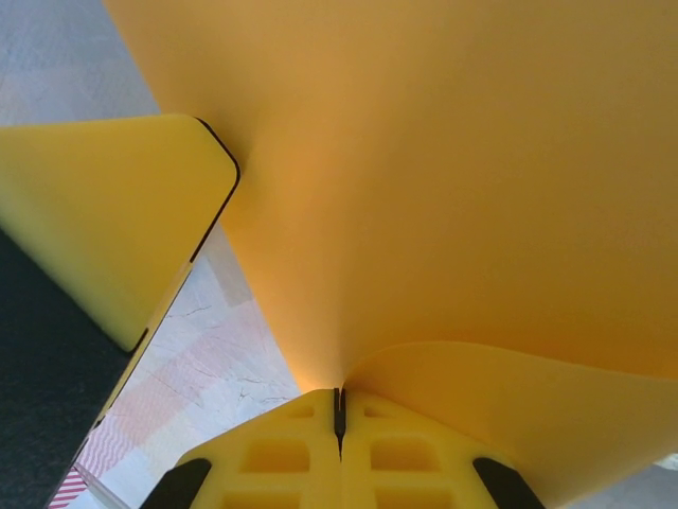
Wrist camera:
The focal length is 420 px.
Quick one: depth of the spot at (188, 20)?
7.4 cm
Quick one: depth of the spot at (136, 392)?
20.9 cm
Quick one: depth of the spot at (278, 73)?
6.8 cm
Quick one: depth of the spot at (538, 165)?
5.2 cm
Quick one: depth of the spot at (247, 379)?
12.8 cm
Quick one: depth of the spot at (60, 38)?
10.2 cm
